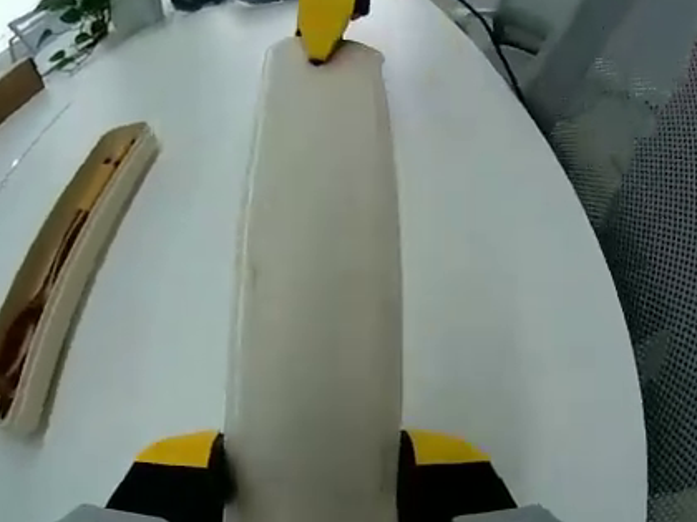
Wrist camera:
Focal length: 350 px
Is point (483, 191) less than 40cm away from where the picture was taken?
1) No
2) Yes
2) Yes
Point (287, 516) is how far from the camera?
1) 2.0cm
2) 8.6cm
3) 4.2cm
2) 8.6cm
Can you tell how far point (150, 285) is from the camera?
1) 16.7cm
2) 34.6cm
1) 16.7cm
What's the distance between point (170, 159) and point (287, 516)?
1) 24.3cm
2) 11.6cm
1) 24.3cm
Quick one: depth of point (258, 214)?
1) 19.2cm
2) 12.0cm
2) 12.0cm
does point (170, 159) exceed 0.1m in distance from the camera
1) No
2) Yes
2) Yes
